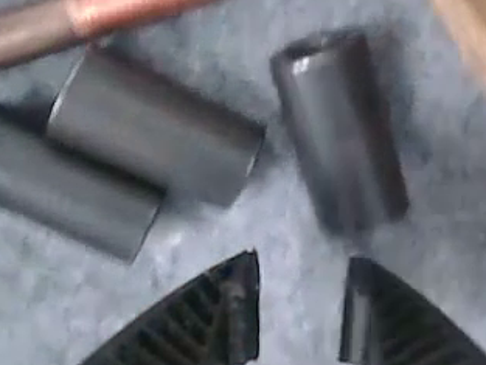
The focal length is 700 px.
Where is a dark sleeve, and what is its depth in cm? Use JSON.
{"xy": [340, 134], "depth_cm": 12.1}
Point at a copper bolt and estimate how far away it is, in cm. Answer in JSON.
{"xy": [28, 41], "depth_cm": 12.1}
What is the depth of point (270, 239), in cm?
14.4
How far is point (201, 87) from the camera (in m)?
0.13
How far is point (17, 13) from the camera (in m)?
0.12
